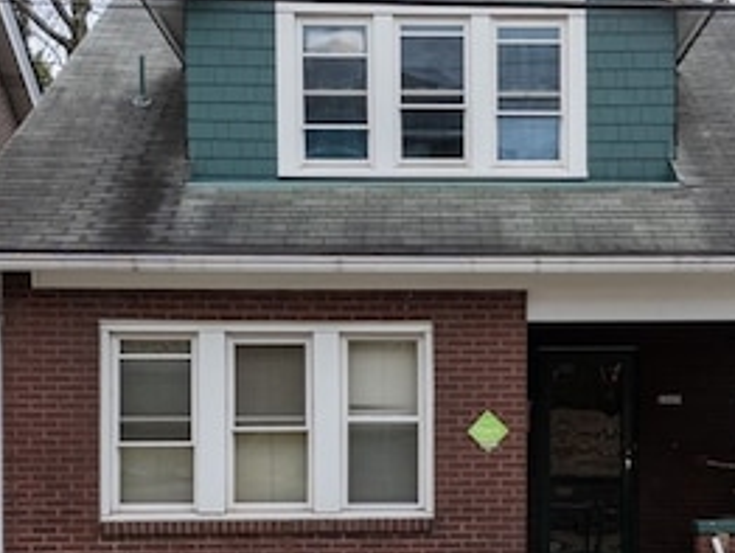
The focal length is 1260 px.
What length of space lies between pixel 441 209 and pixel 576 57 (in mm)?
1853

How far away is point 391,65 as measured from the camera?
11.2 meters

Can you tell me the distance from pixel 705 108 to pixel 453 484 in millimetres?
4744

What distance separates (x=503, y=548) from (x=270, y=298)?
9.13 ft

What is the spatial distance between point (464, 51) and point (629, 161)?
1727 millimetres

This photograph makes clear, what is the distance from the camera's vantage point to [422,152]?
11.2m

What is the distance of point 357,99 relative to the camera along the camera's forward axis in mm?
11231

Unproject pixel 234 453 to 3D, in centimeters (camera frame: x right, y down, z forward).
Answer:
(-109, 145, 1030)

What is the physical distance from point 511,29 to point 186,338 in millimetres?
3939

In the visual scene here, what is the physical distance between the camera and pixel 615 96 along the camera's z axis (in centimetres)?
1110

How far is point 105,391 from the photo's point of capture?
10.3 meters

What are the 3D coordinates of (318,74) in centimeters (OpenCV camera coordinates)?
(-41, -173, 1130)

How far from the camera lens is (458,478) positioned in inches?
399

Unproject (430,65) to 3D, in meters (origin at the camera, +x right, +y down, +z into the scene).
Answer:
(0.57, -1.82, 11.28)

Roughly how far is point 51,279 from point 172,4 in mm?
2861

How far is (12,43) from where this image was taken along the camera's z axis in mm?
18857

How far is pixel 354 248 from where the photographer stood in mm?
9996

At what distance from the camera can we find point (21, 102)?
2005cm
